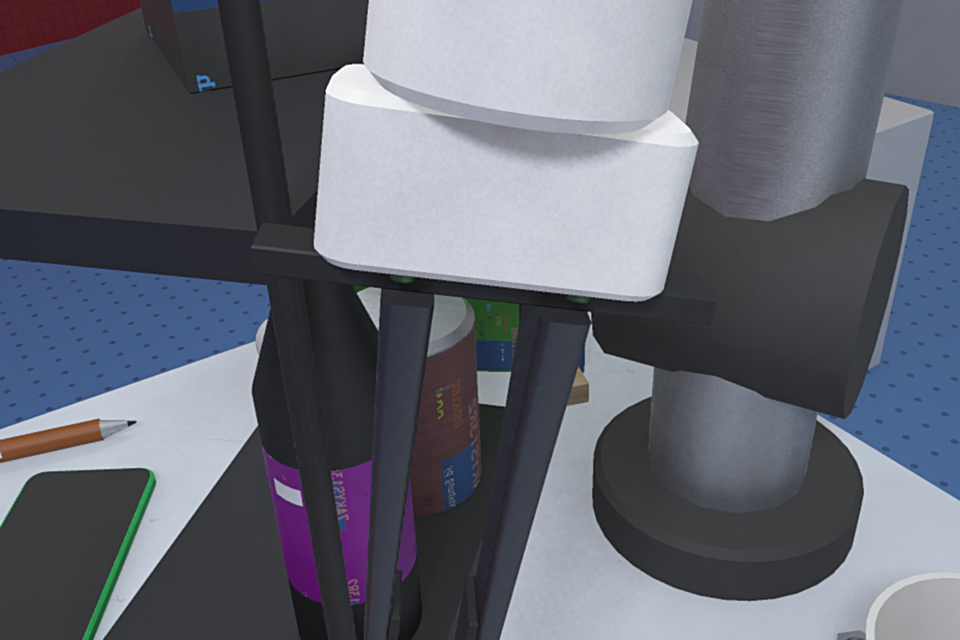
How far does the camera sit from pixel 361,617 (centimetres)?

42 centimetres

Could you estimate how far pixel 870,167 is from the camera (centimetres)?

145 centimetres

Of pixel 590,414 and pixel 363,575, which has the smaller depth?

pixel 363,575

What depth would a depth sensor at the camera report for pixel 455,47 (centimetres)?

15 centimetres

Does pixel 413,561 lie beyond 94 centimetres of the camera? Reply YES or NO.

NO

